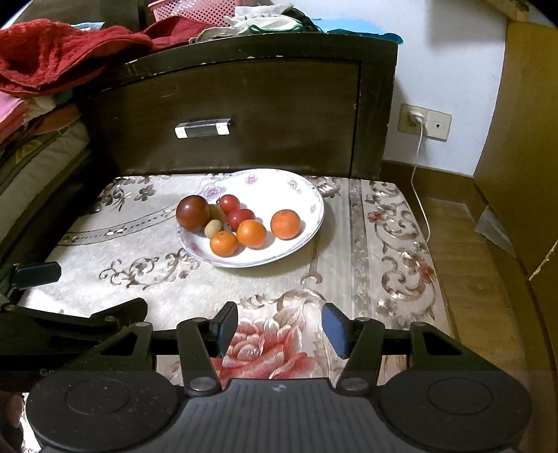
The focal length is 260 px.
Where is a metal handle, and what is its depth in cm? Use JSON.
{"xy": [206, 128], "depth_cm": 34.3}
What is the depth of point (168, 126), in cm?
36.4
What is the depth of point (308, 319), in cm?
23.8
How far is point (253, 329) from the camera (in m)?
0.236
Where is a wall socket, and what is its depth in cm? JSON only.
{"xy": [438, 121], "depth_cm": 60.3}
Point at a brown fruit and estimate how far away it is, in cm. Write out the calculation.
Position in the image: (192, 209)
Edges: (185, 197), (200, 228)
Apparent size = sqrt((200 - 185)^2 + (228 - 197)^2) = 34 px
Actual size ≈ 4.0 cm
Distance from the camera = focal length * actual size / apparent size = 260 * 4.0 / 34 = 30.6 cm
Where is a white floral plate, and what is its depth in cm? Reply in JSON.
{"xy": [266, 191], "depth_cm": 36.0}
